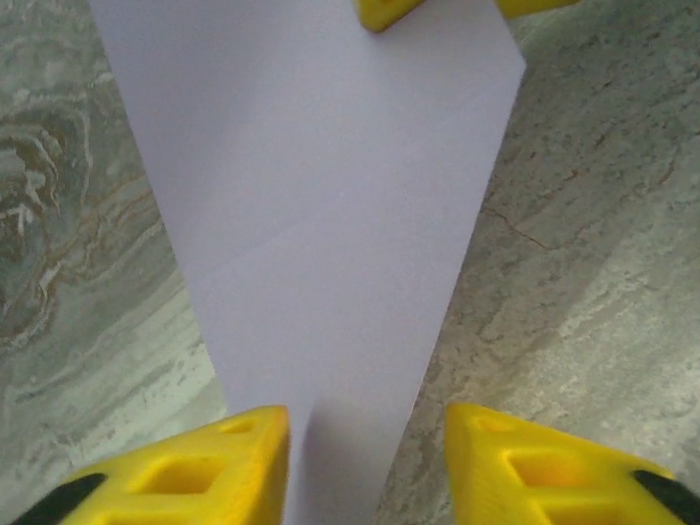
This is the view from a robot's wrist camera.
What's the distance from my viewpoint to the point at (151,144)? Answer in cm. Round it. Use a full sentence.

The depth of the point at (151,144) is 13 cm.

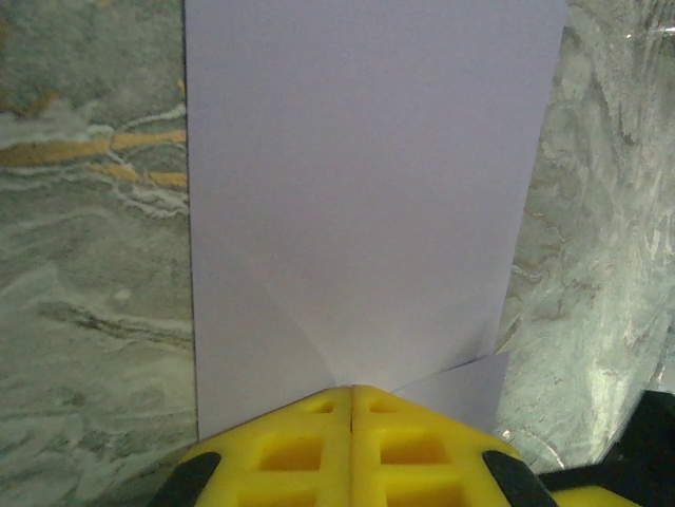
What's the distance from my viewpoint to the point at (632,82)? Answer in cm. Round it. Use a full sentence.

The depth of the point at (632,82) is 18 cm.

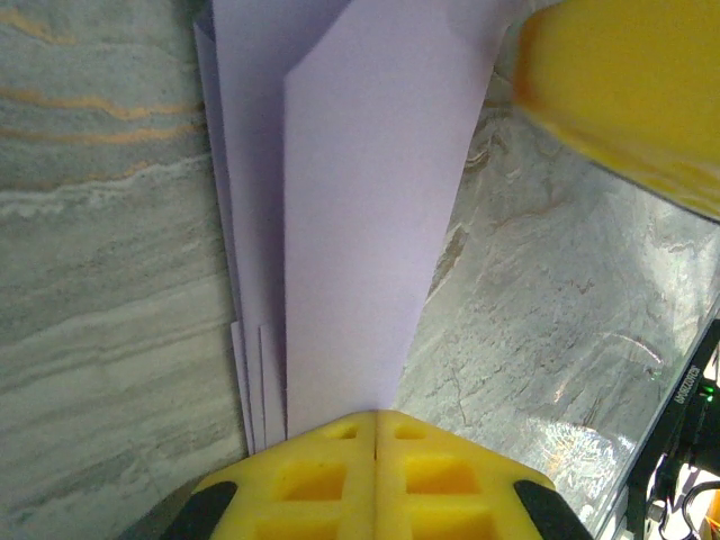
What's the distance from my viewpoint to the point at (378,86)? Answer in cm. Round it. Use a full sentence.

The depth of the point at (378,86) is 8 cm.

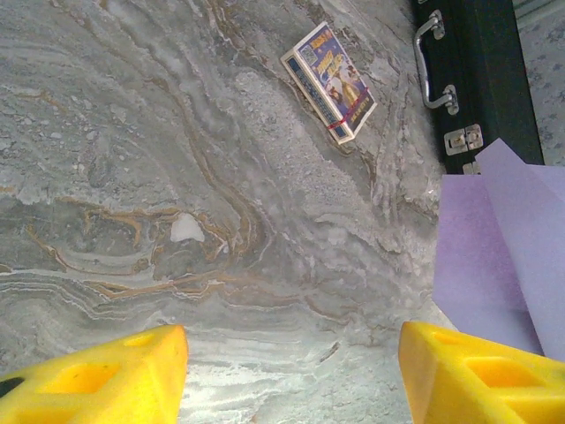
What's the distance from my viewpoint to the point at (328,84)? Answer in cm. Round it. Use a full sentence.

The depth of the point at (328,84) is 29 cm.

